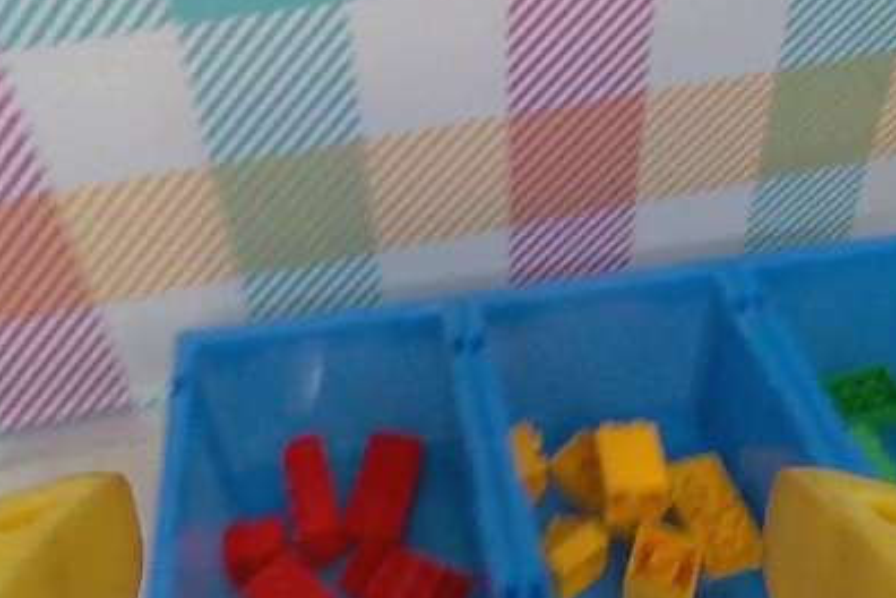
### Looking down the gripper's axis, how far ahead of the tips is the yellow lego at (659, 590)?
0.229 m from the fingertips.

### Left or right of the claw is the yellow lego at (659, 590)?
Going by the photo, right.

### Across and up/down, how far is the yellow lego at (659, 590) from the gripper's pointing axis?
It's 0.104 m to the right and 0.290 m down in the gripper's frame.

